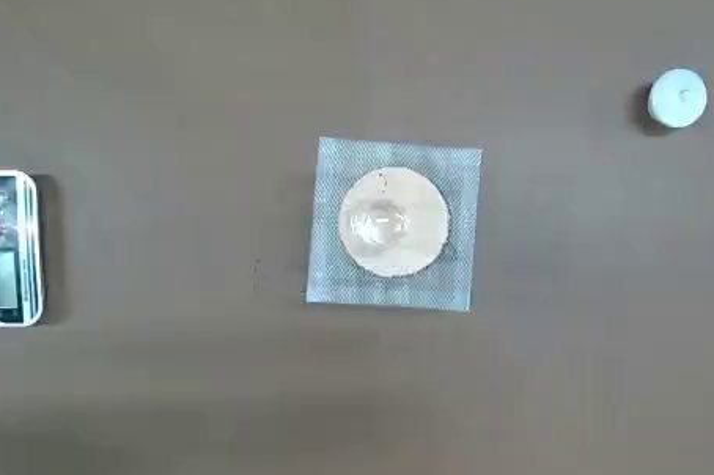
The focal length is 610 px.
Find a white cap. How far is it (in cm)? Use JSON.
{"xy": [675, 106], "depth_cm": 54.7}
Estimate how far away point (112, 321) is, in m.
0.60
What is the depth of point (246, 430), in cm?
60.7
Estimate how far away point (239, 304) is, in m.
0.60
